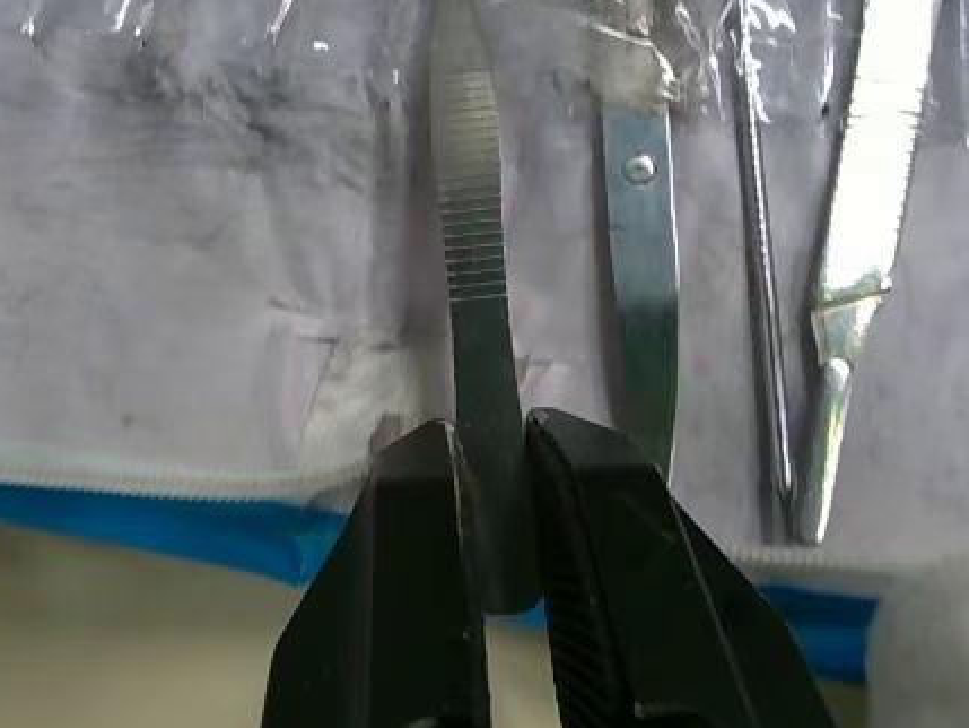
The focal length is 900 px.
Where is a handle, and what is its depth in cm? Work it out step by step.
Position in the image: (827, 432)
Opposite edges: (807, 544), (840, 359)
Size in the image = √((840 − 807)² + (544 − 359)²) = 188 px
Physical size ≈ 2.3 cm
Depth = focal length × physical size / size in the image = 900 × 2.3 / 188 = 11.0 cm
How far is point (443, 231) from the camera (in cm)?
11.8
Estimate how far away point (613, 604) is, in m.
0.066
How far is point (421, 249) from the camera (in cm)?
11.8
